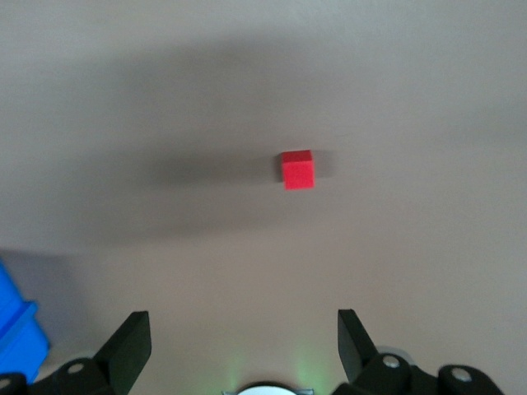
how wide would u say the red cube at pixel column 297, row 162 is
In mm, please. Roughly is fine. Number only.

36

